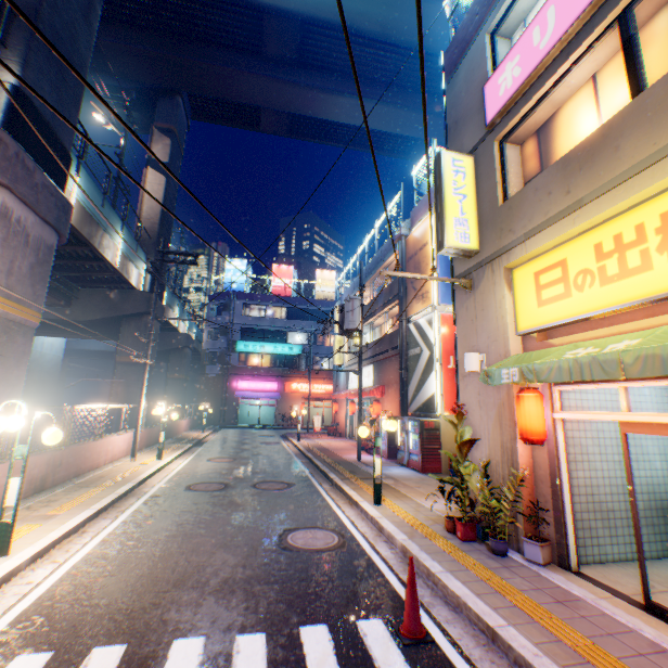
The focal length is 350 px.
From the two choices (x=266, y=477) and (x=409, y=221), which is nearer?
(x=266, y=477)

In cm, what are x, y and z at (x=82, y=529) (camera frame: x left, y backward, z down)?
(521, -718, 406)

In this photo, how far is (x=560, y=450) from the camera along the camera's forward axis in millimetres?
5993

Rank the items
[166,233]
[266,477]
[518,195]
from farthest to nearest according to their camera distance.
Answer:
[166,233], [266,477], [518,195]

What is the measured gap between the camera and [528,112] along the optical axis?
694cm

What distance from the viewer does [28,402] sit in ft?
85.1

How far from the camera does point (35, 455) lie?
872cm

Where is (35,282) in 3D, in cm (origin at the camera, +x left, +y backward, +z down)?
(924, -1064, -159)

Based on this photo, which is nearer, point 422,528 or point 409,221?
point 422,528

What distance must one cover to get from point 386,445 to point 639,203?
14.5 meters

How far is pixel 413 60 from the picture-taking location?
23717 mm

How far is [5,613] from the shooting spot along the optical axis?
437 centimetres

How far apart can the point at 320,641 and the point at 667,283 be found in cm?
605

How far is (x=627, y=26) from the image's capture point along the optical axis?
201 inches

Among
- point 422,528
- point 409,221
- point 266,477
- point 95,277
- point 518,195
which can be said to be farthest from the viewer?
point 95,277

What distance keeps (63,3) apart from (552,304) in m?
16.9

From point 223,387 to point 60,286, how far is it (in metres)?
22.4

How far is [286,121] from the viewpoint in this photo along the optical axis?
28981 mm

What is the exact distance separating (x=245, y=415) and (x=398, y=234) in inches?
1256

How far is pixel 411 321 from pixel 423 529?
11436 millimetres

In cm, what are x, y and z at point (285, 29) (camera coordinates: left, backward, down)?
(303, -2167, -1912)

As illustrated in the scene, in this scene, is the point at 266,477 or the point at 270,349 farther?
the point at 270,349

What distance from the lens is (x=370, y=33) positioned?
20583 millimetres
